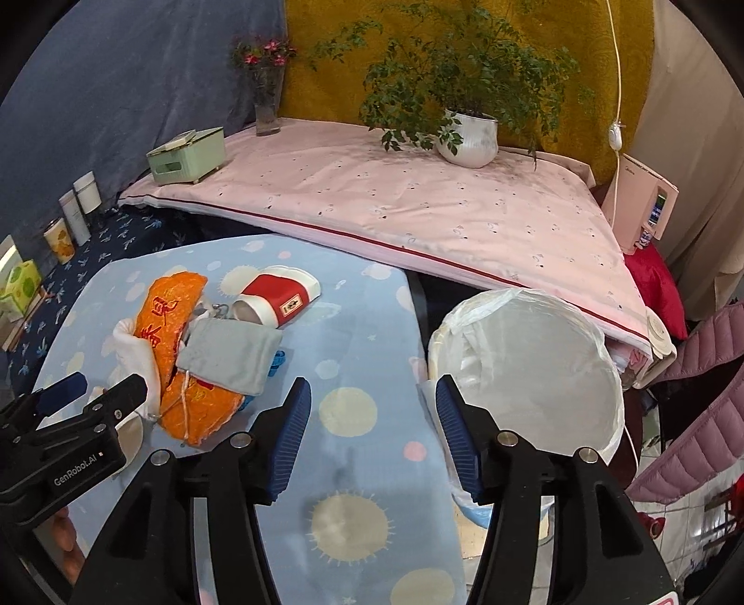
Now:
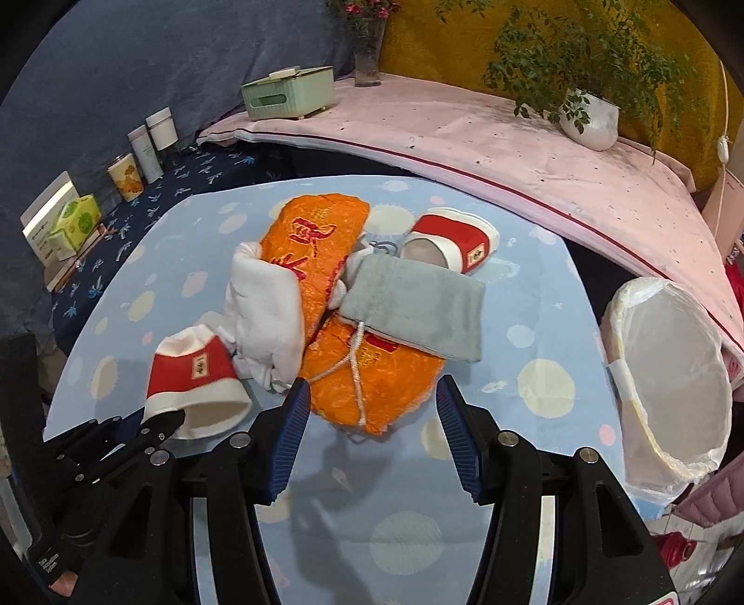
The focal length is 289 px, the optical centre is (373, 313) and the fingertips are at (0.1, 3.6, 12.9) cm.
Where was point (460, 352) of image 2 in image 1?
[247, 389]
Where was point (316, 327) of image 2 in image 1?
[170, 375]
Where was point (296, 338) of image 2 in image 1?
[154, 385]
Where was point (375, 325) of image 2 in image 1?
[194, 372]
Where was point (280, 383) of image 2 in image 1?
[151, 415]
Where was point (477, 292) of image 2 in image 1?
[273, 339]
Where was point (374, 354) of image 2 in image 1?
[202, 392]
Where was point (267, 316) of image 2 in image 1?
[136, 371]
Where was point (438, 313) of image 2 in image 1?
[239, 360]
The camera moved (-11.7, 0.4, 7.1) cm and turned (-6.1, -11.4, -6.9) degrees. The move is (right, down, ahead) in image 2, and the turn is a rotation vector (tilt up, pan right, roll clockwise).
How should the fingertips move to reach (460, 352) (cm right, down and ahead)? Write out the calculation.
Same point in image 1: (247, 389)
Lens distortion: too large to triangulate
Depth ≈ 17.0 cm
Right of the camera ≈ 5.3 cm
Down from the camera ≈ 2.4 cm
From the fingertips = (right, down, depth) - fingertips = (5.3, 2.4, 17.0) - (0.1, 3.6, 12.9) = (5.2, -1.2, 4.1) cm
Would closing now pinch that exact spot? no
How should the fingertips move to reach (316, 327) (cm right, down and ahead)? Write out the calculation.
Same point in image 1: (170, 375)
Lens distortion: too large to triangulate
Depth ≈ 20.2 cm
Right of the camera = (x - centre x) · depth / focal length = (316 - 373) · 20.2 / 289 = -4.0 cm
Down from the camera = (y - centre y) · depth / focal length = (327 - 313) · 20.2 / 289 = 1.0 cm
From the fingertips = (right, down, depth) - fingertips = (-4.0, 1.0, 20.2) - (0.1, 3.6, 12.9) = (-4.1, -2.6, 7.3) cm
Would closing now pinch that exact spot? no
